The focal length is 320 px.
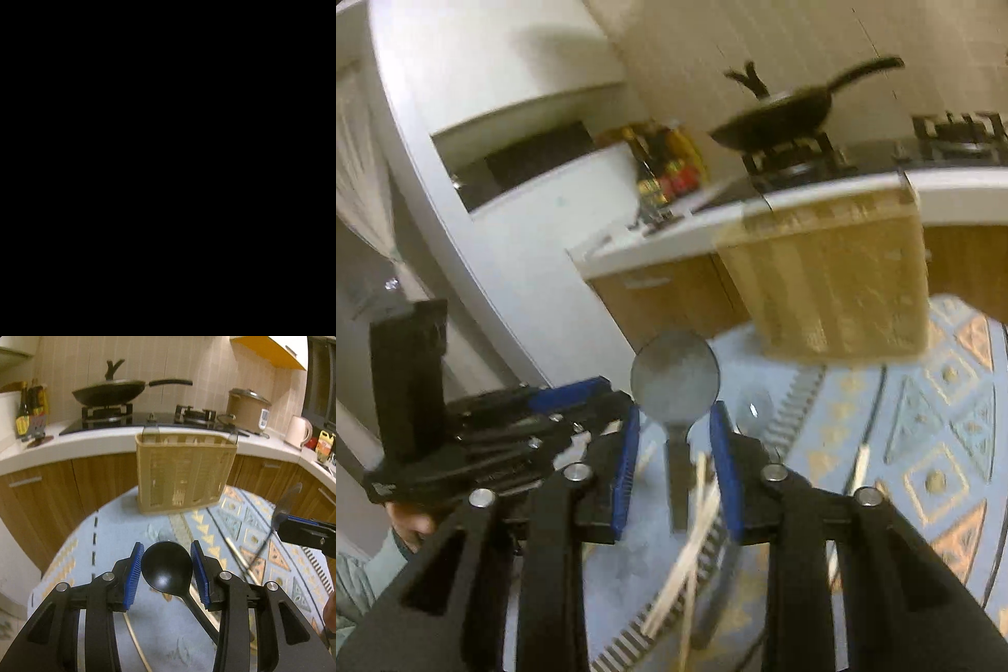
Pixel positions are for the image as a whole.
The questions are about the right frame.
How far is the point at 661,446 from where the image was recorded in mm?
316

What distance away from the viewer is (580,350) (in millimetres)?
813

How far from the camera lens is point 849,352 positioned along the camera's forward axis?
26.6 cm

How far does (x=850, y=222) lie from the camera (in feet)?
0.61

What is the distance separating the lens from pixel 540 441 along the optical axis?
0.479 ft

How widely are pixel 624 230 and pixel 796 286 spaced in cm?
70.8

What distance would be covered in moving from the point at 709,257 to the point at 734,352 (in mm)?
233

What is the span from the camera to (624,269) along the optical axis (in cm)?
69.2

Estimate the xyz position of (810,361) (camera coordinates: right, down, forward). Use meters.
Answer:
(0.140, 0.025, 0.302)

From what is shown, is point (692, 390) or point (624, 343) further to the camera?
point (624, 343)

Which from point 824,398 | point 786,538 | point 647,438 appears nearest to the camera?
point 786,538

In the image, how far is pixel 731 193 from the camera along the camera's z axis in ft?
2.00

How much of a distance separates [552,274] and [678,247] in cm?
36.6

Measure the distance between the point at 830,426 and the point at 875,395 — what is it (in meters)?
0.05

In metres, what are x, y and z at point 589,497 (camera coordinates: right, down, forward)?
(-0.021, 0.041, 0.072)

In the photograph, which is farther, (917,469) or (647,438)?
(647,438)

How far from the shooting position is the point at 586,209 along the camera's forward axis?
2.664ft
